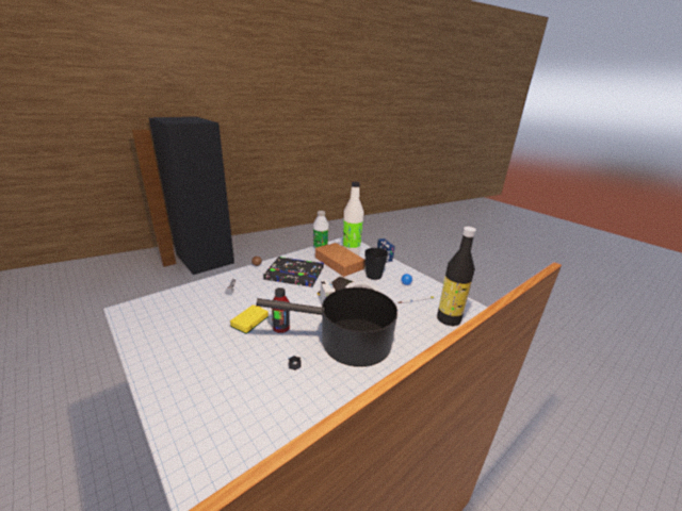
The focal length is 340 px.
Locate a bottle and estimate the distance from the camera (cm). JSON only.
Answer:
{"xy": [320, 230], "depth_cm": 135.9}

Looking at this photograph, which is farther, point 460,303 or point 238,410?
point 460,303

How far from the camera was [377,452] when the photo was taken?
0.581 m

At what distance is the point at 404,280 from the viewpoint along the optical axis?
3.894ft

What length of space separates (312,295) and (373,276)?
0.786ft

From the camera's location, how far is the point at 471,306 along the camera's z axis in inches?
43.71

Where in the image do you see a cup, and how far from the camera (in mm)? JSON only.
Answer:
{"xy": [375, 263], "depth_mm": 1186}

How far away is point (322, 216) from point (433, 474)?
92.4 cm

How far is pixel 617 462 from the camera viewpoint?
5.310 feet

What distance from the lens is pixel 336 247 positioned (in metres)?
1.360

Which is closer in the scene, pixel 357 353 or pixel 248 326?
pixel 357 353

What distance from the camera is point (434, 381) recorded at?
62.5cm

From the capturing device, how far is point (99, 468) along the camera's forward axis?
1.487m

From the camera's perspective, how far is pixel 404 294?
1.155 metres

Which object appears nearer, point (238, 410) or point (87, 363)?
point (238, 410)

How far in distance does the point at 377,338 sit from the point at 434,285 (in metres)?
0.481

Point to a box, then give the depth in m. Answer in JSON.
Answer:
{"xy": [340, 259], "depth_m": 1.271}

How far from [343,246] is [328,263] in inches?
5.14

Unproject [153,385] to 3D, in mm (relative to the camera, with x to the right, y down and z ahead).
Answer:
(-428, 299, 769)

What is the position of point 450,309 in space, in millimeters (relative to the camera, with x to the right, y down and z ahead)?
(320, 158, 985)
